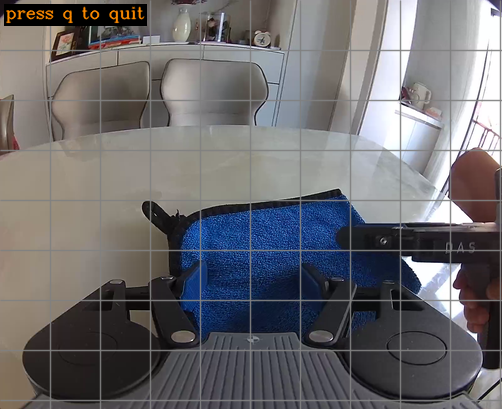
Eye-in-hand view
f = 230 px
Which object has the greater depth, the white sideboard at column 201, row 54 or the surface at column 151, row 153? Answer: the white sideboard at column 201, row 54
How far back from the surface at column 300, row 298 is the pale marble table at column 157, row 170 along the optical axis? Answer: ~0.150 meters
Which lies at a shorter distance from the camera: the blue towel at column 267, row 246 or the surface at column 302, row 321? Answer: the surface at column 302, row 321
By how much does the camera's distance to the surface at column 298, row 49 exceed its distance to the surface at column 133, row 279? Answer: ~0.848 meters
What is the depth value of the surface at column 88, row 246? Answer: ~0.178 meters
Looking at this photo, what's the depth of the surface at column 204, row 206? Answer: ~0.247 meters
